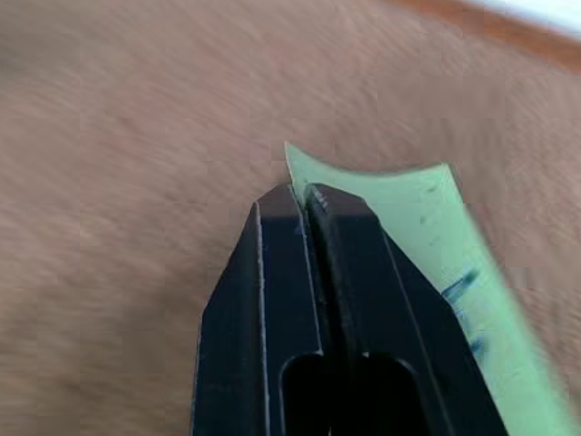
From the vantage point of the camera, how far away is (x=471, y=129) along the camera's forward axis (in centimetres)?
15.5

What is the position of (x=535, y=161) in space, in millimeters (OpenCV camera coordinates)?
(66, -16, 147)

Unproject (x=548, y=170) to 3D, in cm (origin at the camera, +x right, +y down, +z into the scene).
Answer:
(6.9, -1.3, 14.5)

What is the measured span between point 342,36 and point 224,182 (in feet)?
0.266

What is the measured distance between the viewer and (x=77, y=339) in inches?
4.17

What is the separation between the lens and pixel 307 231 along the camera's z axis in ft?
0.255

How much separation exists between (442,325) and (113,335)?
7.0cm

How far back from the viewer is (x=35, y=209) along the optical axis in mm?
126

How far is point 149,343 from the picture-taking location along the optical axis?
0.107 meters

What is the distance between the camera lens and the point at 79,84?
15.9 cm

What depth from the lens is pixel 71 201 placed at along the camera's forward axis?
129mm

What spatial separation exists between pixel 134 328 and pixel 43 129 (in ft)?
0.237

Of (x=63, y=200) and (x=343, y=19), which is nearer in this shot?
(x=63, y=200)

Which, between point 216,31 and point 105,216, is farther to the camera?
point 216,31

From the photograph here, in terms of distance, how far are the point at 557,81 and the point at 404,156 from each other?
0.067 m

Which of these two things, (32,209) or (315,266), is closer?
(315,266)

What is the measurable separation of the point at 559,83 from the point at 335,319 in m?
0.145

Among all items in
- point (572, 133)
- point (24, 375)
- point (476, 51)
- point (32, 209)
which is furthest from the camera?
point (476, 51)

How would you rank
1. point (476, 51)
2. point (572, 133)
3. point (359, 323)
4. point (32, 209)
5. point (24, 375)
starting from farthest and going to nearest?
point (476, 51), point (572, 133), point (32, 209), point (24, 375), point (359, 323)

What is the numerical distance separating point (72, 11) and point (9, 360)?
138 millimetres

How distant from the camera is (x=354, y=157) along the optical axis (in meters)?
0.144

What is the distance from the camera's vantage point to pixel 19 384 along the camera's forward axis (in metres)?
0.099

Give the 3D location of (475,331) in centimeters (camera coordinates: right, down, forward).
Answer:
(3.6, 2.2, 10.7)
